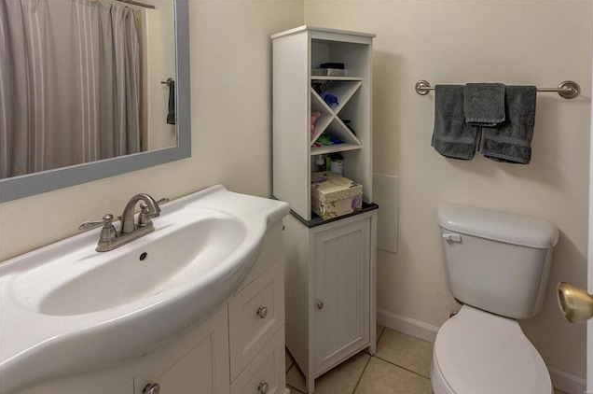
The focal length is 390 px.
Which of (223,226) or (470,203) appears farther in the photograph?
(470,203)

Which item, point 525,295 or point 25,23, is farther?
point 525,295

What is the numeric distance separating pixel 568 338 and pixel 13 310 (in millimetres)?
1937

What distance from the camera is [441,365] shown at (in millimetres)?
1287

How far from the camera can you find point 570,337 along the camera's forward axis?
5.32 ft

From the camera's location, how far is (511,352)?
1.33 metres

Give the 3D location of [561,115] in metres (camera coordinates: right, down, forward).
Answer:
(1.02, -0.31, 1.49)

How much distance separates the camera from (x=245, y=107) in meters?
1.66

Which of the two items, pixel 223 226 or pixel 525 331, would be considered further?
pixel 525 331

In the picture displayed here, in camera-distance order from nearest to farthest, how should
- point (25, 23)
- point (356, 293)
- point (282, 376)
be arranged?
point (25, 23), point (282, 376), point (356, 293)

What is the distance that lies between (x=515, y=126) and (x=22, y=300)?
1.63 metres

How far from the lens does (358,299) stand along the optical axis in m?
1.84

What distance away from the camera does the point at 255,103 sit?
1.71 meters

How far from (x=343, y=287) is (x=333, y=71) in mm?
963

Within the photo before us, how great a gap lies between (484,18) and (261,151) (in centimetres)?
109

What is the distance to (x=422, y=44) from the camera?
1.74m

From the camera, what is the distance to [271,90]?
1786 mm

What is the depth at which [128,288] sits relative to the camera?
1044 mm

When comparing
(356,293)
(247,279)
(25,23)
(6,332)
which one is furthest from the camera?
(356,293)

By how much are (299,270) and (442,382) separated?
680mm

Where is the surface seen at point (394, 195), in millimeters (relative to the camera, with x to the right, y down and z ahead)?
(492, -7, 1938)

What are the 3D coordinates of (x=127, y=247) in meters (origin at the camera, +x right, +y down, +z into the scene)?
(-0.46, 0.14, 1.06)

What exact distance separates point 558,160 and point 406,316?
3.42 ft
